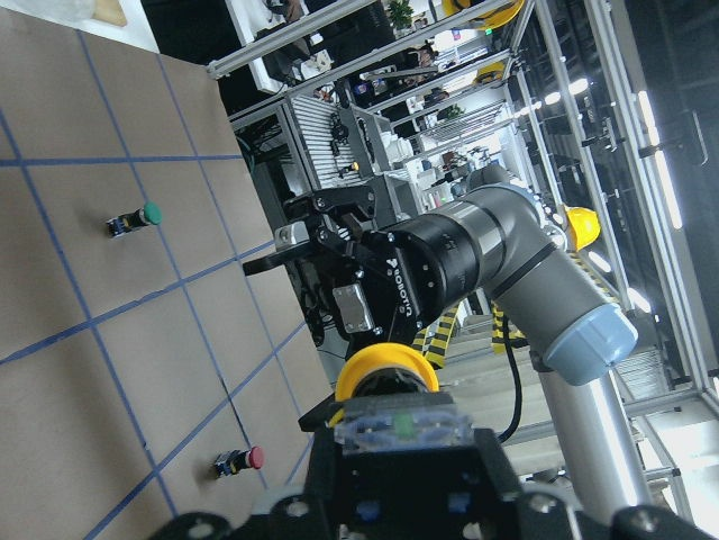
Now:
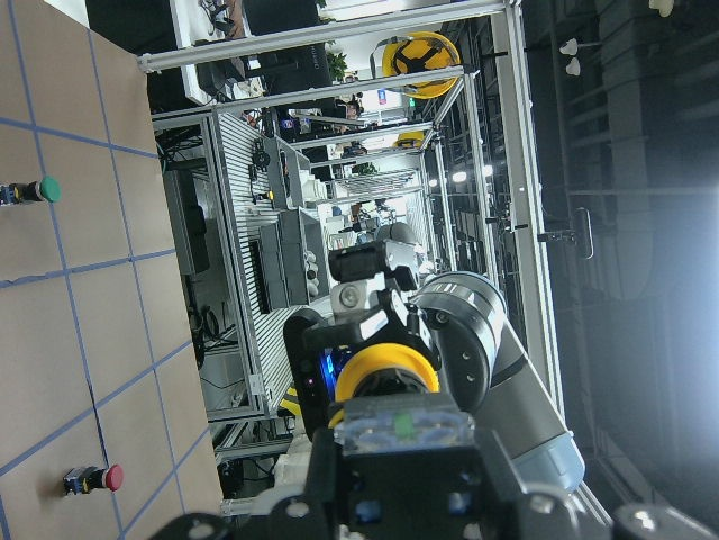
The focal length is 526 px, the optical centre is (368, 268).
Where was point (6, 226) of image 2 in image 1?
[123, 254]
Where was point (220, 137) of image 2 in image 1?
[297, 121]
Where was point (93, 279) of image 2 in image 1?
[206, 284]
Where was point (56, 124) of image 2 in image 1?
[146, 151]
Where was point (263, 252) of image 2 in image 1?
hidden
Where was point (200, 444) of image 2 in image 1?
hidden
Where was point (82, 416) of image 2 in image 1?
[220, 407]
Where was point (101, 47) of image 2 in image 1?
[172, 68]
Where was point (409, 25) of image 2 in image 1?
out of view
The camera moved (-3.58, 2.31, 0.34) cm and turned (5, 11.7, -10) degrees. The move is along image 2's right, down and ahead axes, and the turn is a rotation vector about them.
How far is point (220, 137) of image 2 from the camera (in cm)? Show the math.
Same point in image 1: (297, 121)
Lens distortion: small
Corrected for the turn = (297, 121) rotated by (-5, -11.7, 10) degrees = (210, 144)
Shift in x = 210 - 220 = -10 px
Pixels from centre = 210 - 368 = -158 px
Depth = (focal length * move right - pixels from centre * move ahead) / shift = (526 * (-3.58) - (-158) * 0.34) / (-10) = (-1883.08 - (-53.72)) / (-10) = -1829.36 / (-10) = 182.9 cm
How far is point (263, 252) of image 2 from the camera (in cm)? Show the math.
Same point in image 1: hidden, so can't triangulate
Depth ≈ 192.0 cm
